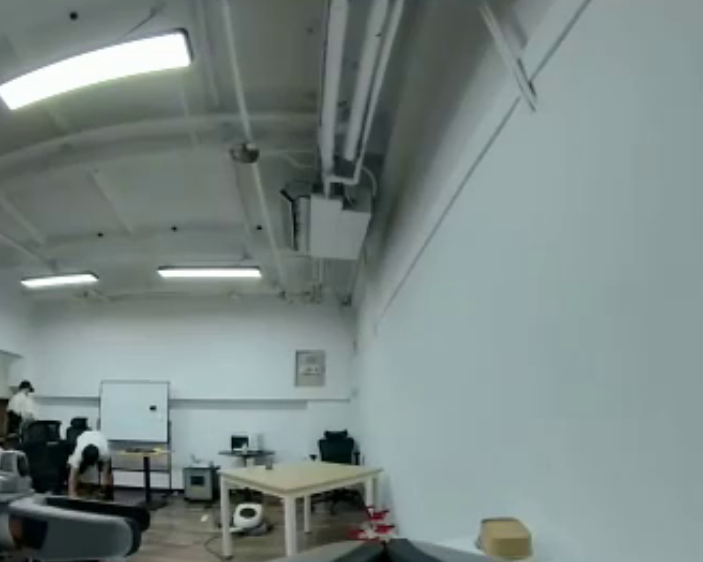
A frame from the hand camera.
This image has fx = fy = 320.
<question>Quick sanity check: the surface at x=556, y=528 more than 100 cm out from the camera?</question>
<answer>no</answer>
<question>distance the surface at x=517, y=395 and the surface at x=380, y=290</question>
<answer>243.4 cm</answer>
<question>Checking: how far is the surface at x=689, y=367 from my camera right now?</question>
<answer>36.0 cm</answer>
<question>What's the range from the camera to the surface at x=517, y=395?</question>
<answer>84.0 cm</answer>
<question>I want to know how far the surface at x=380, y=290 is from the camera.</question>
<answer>325.4 cm</answer>
